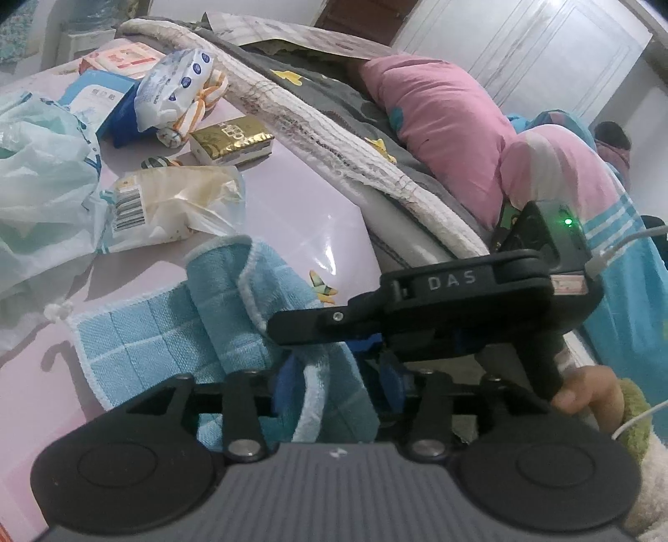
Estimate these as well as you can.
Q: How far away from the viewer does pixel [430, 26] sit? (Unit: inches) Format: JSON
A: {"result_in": 66.8}
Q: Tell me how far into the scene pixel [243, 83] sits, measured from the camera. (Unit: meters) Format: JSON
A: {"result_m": 0.357}
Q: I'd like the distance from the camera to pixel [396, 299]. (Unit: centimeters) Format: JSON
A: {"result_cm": 14.2}
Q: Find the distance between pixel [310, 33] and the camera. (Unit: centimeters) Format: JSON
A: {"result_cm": 65.7}
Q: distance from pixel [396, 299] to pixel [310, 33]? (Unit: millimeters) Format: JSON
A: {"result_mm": 882}
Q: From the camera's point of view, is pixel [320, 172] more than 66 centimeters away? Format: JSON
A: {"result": false}
